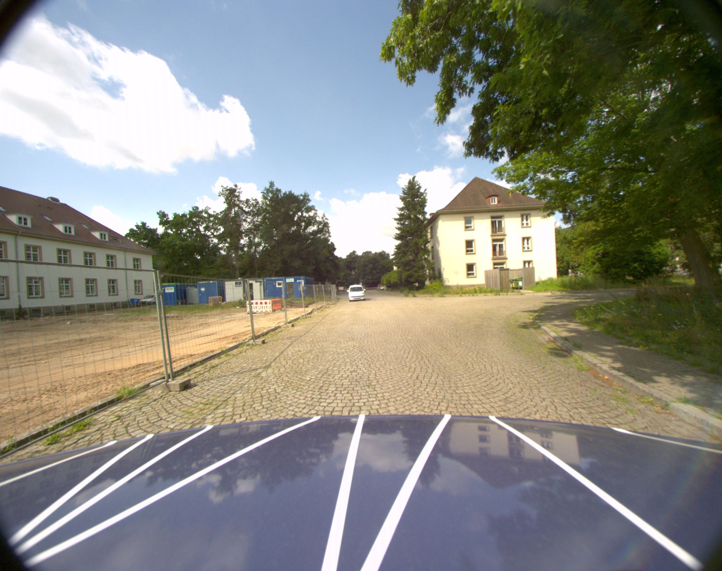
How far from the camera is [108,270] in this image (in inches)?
1490

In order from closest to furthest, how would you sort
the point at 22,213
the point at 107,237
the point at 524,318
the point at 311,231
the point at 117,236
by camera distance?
the point at 524,318 → the point at 22,213 → the point at 107,237 → the point at 117,236 → the point at 311,231

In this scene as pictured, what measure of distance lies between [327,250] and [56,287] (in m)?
52.6

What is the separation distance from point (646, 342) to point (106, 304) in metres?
54.1

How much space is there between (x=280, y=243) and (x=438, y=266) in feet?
102

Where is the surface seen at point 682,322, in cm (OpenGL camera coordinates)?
(762, -81, -604)

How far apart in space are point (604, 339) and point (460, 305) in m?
11.0

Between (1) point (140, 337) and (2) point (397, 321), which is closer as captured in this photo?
(2) point (397, 321)

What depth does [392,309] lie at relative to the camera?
16.7 metres

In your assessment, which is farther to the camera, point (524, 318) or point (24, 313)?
point (24, 313)

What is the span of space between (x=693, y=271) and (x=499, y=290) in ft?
44.4

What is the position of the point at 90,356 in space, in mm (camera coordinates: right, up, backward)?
(-10264, -2554, -9570)

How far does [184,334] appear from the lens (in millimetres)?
13423

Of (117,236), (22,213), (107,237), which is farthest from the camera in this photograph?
(117,236)

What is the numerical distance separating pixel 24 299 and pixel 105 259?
1052 centimetres

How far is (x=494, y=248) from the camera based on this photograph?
41641 mm

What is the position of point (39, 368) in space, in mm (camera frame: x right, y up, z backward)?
(-10391, -2581, -8160)

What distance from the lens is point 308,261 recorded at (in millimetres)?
58781

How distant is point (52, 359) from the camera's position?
952 centimetres

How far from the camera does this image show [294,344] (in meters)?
8.03

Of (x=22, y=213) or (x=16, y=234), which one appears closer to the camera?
(x=16, y=234)

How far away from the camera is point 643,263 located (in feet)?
79.1

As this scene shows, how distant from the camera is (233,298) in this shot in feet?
100
